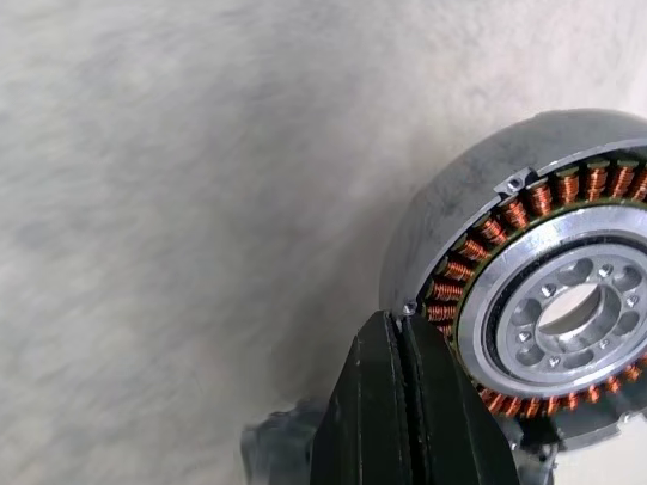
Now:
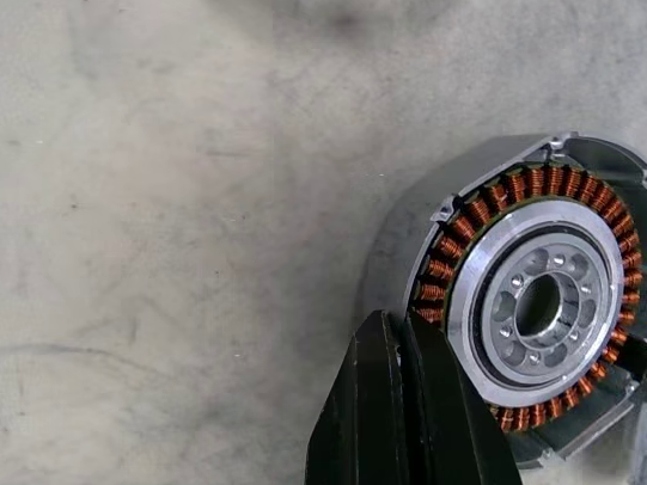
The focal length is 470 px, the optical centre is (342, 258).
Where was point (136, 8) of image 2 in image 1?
out of view
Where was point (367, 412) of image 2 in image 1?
on the gripper
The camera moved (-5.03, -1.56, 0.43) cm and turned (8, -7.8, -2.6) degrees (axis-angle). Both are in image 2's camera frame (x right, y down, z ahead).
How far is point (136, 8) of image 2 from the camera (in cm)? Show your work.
Same point in image 1: out of view, so can't triangulate
Depth ≈ 8.4 cm
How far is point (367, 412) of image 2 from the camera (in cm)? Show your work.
Same point in image 1: it moves with the camera, so can't triangulate
Depth ≈ 6.7 cm
